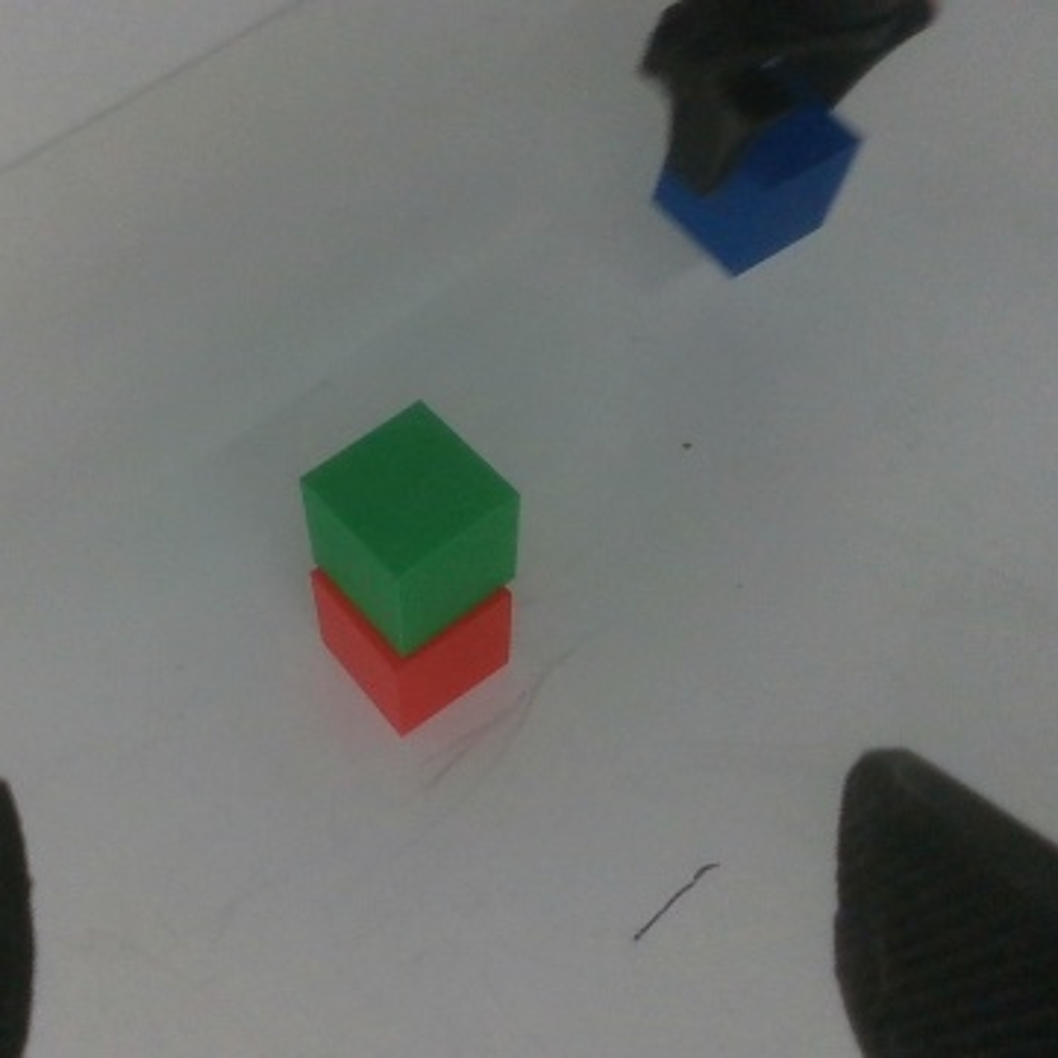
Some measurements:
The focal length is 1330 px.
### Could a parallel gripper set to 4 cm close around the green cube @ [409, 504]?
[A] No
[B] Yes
A

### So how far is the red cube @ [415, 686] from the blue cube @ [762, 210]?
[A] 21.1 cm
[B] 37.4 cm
A

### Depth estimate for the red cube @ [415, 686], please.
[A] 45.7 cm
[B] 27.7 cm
A

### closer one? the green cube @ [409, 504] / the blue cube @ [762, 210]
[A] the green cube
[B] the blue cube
A

